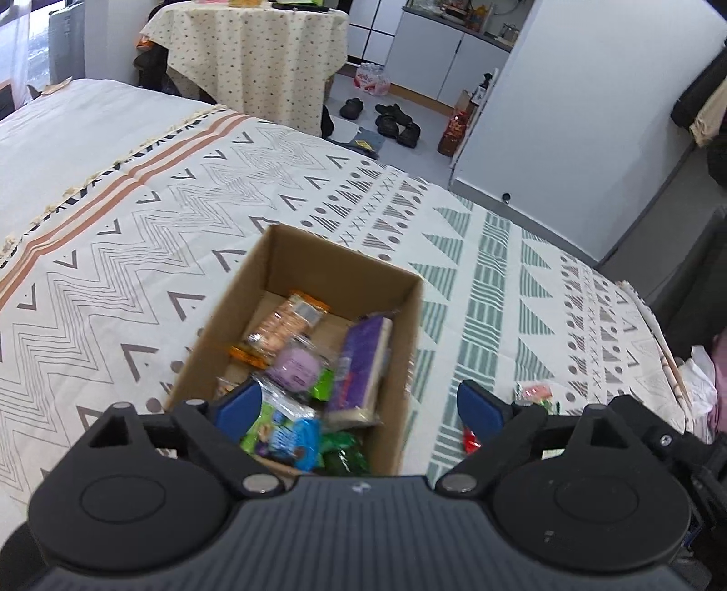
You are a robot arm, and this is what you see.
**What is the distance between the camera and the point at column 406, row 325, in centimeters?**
28.7

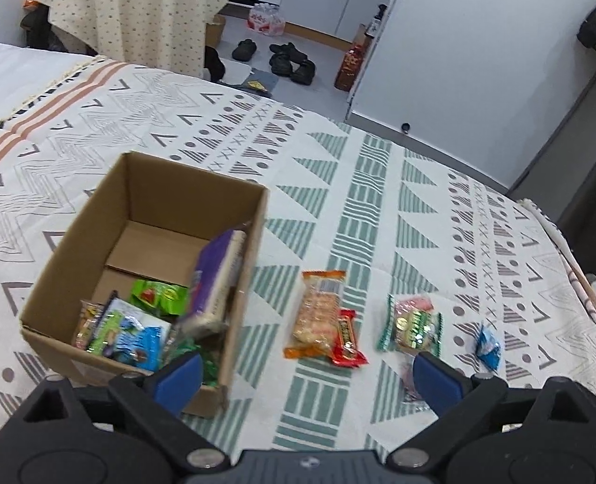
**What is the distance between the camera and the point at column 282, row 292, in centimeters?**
36.4

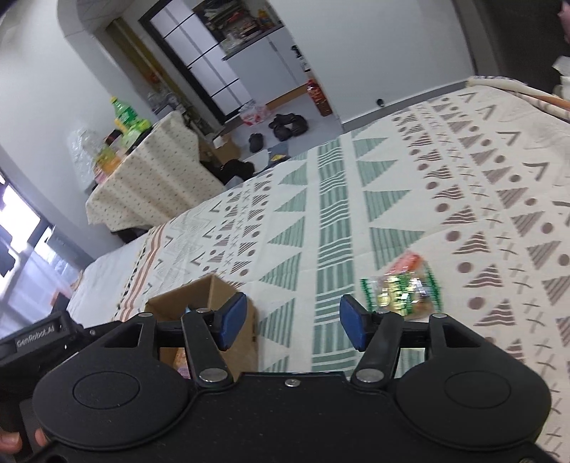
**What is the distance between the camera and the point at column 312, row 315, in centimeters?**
31.2

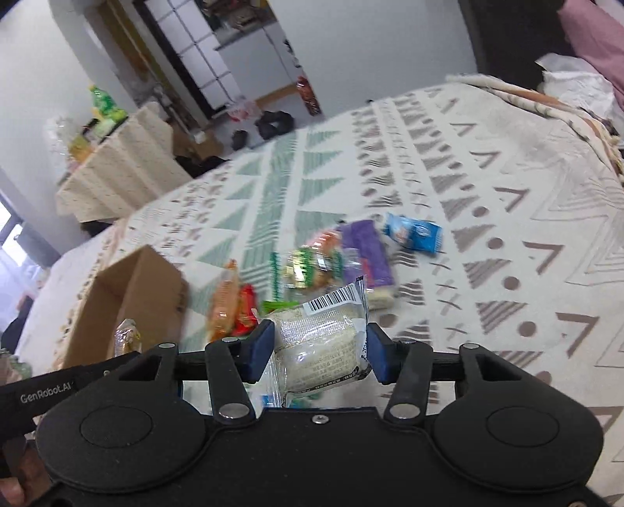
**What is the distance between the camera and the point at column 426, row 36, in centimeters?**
106.2

